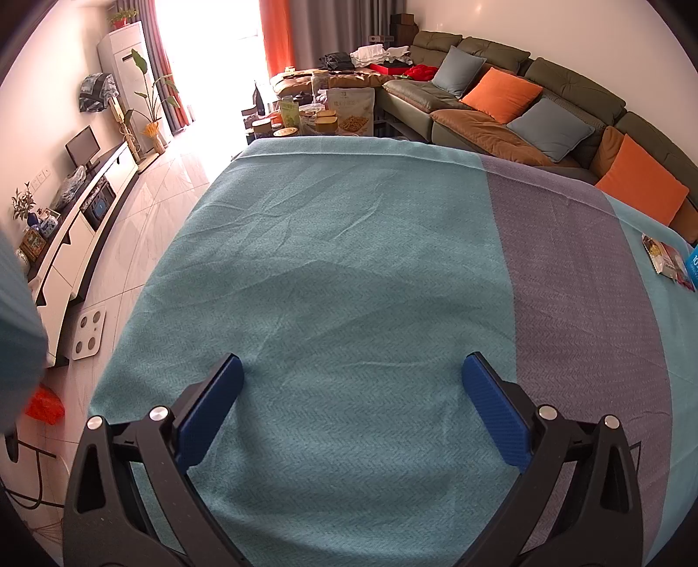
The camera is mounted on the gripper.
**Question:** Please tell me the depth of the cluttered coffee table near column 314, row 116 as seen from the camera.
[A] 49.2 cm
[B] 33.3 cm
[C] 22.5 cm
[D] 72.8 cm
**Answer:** D

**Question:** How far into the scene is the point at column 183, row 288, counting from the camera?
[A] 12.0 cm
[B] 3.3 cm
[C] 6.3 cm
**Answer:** A

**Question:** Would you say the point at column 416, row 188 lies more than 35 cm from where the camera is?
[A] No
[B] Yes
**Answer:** A

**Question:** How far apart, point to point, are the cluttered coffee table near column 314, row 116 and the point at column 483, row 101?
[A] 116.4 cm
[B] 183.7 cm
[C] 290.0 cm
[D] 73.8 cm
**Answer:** A

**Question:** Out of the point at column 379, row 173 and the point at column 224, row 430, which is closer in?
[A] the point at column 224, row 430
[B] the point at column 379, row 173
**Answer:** A

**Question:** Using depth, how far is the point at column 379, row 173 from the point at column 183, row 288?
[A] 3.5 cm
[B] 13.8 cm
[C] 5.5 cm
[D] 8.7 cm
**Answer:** B

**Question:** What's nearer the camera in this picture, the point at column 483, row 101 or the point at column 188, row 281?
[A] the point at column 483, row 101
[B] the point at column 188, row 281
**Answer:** B

